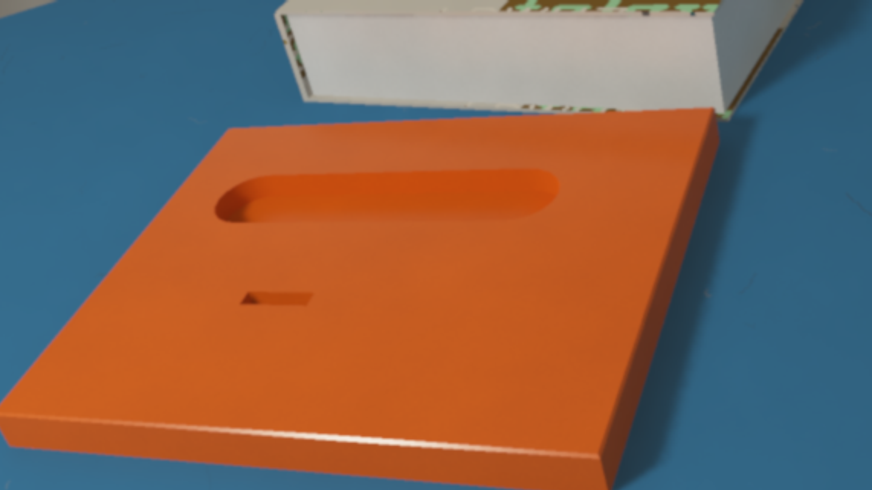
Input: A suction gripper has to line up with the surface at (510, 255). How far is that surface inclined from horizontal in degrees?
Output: 0 deg.
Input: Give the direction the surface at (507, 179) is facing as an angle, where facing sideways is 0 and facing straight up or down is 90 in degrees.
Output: 0 deg.
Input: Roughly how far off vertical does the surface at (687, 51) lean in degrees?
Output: 0 deg.
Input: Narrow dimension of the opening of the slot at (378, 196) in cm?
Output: 2.0cm.
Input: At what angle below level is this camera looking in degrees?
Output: 33 deg.
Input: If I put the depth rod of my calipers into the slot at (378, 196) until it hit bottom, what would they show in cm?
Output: 0.6cm.
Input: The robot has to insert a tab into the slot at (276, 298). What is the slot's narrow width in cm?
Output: 0.4cm.
